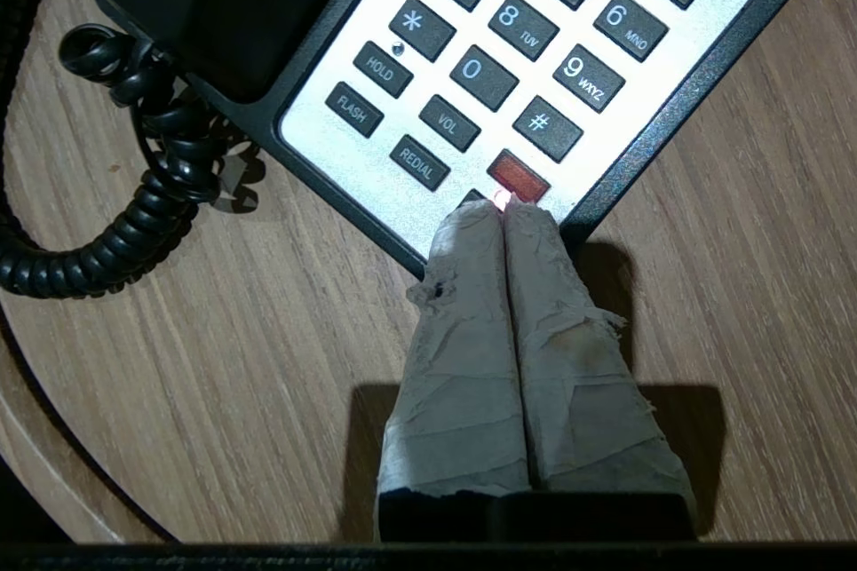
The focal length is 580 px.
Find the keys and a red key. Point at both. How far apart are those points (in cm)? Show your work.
Keys: pixel (522, 29), depth ≈ 13.9 cm
Red key: pixel (519, 178), depth ≈ 14.4 cm
Difference across the image ≈ 3.5 cm
Depth difference = 14.4 − 13.9 = 0.5 cm
Straight-line distance = √(difference across the image² + depth difference²) = √(3.5² + 0.5²) = 3.5 cm
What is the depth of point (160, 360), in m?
0.191
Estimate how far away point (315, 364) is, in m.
0.186
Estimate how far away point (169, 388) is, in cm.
19.1
